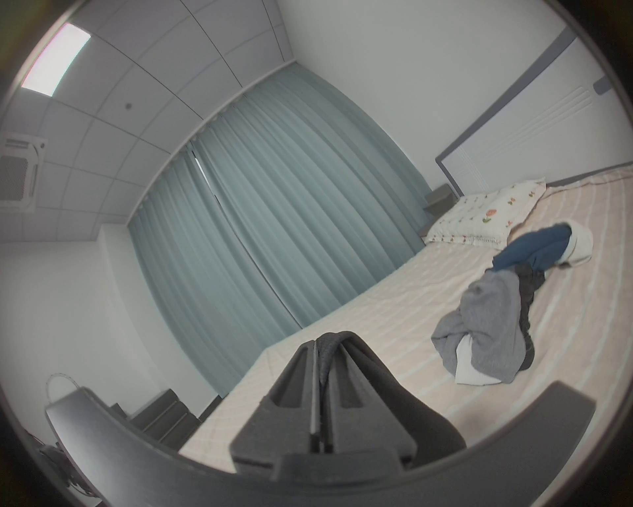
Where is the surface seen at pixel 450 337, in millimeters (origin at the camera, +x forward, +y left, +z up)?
(297, -301, -186)

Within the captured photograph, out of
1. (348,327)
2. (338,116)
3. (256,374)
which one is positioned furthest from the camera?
(338,116)

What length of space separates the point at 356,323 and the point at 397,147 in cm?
152.6

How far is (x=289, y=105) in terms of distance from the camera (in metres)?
1.431

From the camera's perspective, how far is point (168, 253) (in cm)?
166.8

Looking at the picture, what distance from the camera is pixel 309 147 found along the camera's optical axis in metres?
1.424

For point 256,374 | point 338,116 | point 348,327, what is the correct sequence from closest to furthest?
point 348,327
point 256,374
point 338,116

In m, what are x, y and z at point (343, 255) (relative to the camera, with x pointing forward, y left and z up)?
(1.421, -0.224, -0.011)

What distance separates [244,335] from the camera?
1.571m

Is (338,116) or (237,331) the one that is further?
(237,331)

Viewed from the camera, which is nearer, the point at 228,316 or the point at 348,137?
the point at 348,137

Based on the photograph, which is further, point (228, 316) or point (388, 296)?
point (228, 316)

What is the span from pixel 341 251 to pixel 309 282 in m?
0.387

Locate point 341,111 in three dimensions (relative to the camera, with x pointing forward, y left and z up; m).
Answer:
(1.383, -0.253, 1.418)

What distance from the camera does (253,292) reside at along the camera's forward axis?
1.532 meters

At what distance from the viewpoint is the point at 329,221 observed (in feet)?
4.676

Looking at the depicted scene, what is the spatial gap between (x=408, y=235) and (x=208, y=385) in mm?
2975

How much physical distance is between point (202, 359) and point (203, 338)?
1.145 ft

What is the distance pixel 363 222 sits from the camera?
139.4 cm

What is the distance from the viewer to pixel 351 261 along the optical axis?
1.415 meters

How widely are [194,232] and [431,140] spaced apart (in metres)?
2.302

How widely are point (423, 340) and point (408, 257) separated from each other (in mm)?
1098

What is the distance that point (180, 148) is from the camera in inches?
61.87
